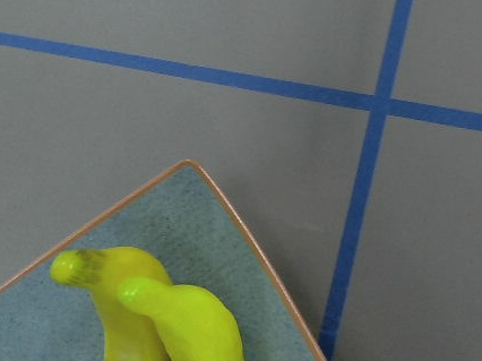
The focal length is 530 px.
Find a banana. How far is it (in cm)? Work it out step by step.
Pixel: (197, 328)
Edges: (165, 348), (228, 311)
Size in pixels = √((228 - 165)² + (348 - 311)²) = 73 px
Real size ≈ 3.4 cm
Depth = focal length × real size / size in pixels = 530 × 3.4 / 73 = 24.7 cm
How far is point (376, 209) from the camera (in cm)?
31.2
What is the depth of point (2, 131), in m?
0.41
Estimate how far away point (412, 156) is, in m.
0.31
